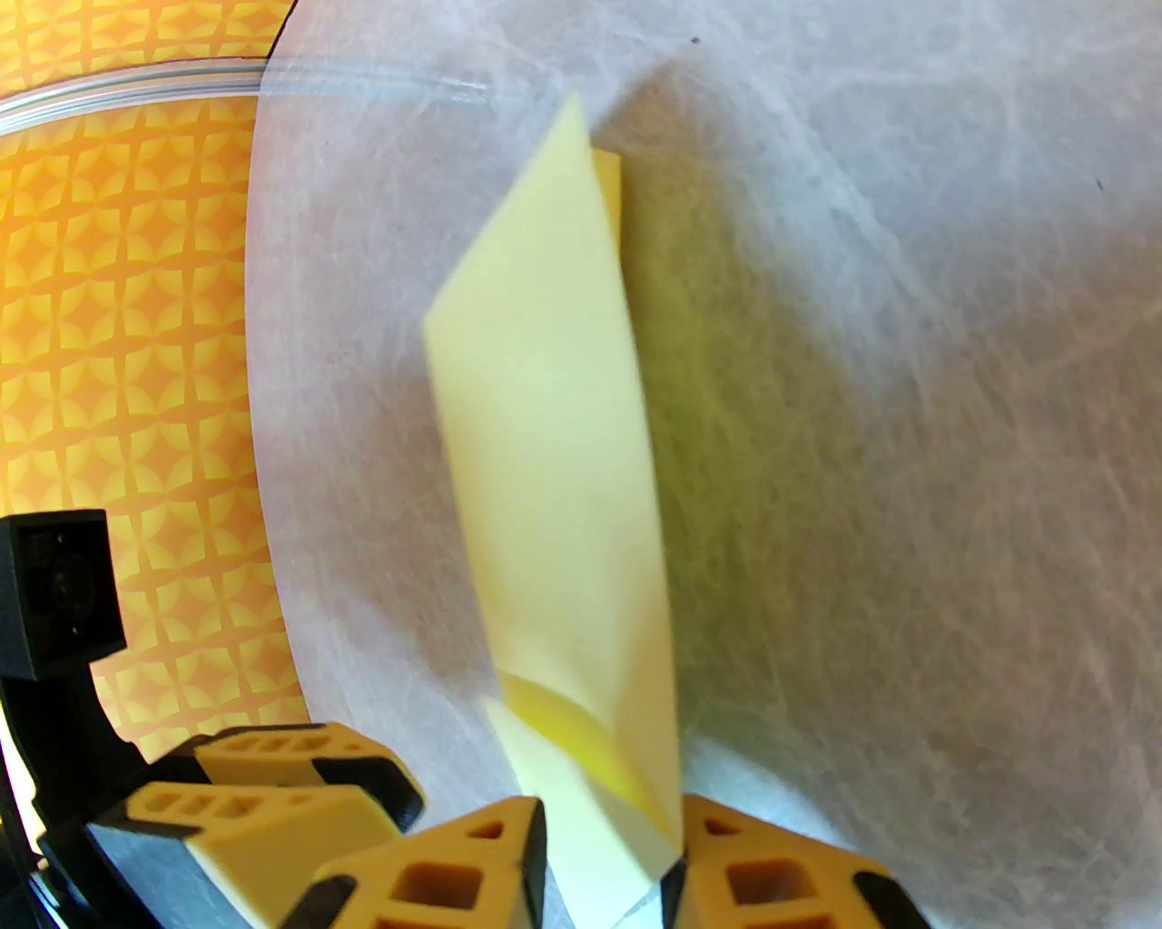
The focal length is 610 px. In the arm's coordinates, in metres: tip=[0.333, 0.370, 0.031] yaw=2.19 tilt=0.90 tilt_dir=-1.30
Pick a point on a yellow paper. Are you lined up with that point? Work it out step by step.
Yellow paper: pixel (526, 330)
Spot straight below the gripper: (710, 740)
Gap right in the image ≈ -0.039 m
Gap up in the image ≈ 0.074 m
Image right, in the arm's axes = (cos(yaw), sin(yaw)) = (cos(2.19), sin(2.19)) = (-0.580, 0.814)
Image up, in the arm's axes = (-sin(yaw), cos(yaw)) = (-0.814, -0.580)
Move = gap right · image right + gap up · image up = -0.039 · (-0.580, 0.814) + 0.074 · (-0.814, -0.580) = (-0.038, -0.075) m
Goal = tip + move = (0.333, 0.370) + (-0.038, -0.075) = (0.295, 0.295) m
Distance to move = √((-0.038)² + (-0.075)²) = 0.084 m
Lined up (within 0.02 m)? 0.084 ≥ 0.02, so no
